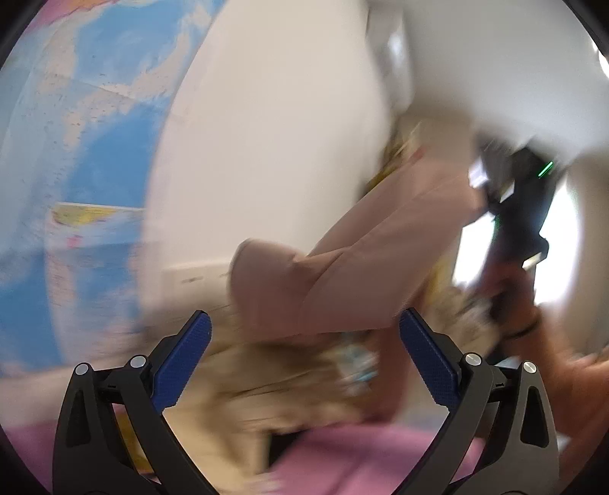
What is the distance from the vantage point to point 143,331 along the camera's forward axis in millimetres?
249

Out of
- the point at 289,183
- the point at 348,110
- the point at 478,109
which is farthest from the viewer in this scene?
the point at 478,109

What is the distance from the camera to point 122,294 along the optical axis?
21.5 centimetres

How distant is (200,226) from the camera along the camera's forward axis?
1.041ft

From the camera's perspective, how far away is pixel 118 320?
21.1 cm

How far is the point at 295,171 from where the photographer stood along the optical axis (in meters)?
0.52

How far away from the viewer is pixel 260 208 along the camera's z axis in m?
0.44

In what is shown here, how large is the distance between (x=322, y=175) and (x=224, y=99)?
16.04 inches

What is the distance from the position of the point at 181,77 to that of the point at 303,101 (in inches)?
12.72

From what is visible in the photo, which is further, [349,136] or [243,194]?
[349,136]

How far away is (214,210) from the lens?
336 millimetres

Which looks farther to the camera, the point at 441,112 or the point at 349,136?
the point at 441,112

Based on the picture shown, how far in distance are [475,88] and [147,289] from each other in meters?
1.99

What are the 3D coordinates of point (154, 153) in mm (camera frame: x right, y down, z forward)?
(-173, -108, 218)

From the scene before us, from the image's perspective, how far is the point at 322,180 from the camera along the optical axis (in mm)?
663

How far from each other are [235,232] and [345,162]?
1.791 ft

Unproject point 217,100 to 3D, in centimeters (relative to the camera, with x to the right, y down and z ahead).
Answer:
(-12.2, -20.7, 27.2)

